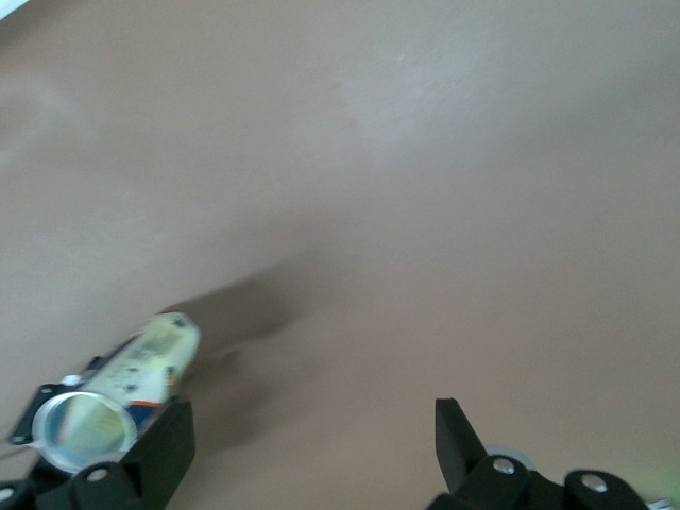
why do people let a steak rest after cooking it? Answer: resting helps the meat hold onto its juices when you cut it.
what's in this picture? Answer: a clear cylindrical container with a label and a pale round rim sits by the black gripper jaws at the bottom left, over a plain beige-grey surface.
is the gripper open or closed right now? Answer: it's open, with a wide gap between the two black jaws.
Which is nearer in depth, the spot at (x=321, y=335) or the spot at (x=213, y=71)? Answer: spot at (x=213, y=71)
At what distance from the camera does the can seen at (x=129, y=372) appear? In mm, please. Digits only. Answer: 373
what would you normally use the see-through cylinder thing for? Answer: it looks like a container, so it'd normally be for holding or storing things.
